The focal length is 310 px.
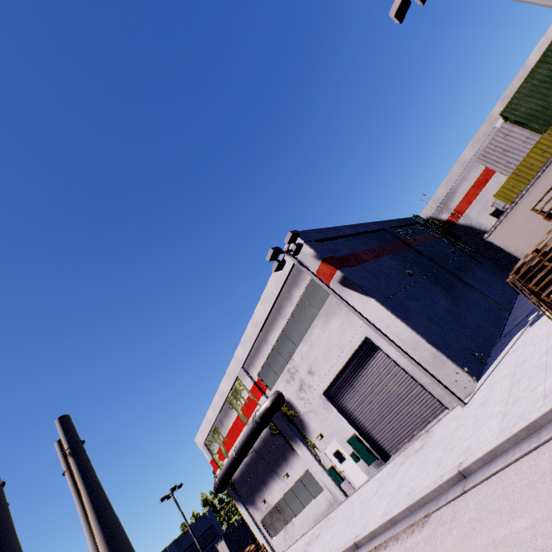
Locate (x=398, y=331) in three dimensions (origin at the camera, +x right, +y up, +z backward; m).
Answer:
(5.62, -2.52, -14.36)

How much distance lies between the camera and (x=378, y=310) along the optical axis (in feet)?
48.6

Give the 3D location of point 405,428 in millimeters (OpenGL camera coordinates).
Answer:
(6388, -7502, -15607)

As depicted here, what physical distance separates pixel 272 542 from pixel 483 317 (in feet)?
74.5

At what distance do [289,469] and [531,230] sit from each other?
20389mm

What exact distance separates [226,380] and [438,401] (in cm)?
1526

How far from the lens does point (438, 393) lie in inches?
547

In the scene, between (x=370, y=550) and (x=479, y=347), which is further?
(x=479, y=347)

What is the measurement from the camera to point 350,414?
17648 mm

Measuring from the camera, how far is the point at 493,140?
21554 millimetres

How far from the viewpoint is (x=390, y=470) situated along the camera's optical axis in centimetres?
1365

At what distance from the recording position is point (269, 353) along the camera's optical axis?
20852 mm

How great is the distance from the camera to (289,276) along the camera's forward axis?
18.4 metres

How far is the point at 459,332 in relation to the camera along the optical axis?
15898mm

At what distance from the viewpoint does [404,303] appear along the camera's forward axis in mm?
16141

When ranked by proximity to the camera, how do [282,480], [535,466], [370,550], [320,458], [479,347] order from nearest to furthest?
1. [535,466]
2. [370,550]
3. [479,347]
4. [320,458]
5. [282,480]

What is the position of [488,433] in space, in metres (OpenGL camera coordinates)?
(5.22, -3.85, -7.77)

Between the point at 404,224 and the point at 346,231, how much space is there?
32.9 feet

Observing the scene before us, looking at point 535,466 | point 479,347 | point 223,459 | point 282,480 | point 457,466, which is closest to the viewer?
point 535,466

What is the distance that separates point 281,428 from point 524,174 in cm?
2226

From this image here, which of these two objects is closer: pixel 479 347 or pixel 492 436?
pixel 492 436

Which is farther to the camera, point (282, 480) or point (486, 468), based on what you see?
point (282, 480)

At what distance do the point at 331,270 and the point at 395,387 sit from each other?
6.57 metres
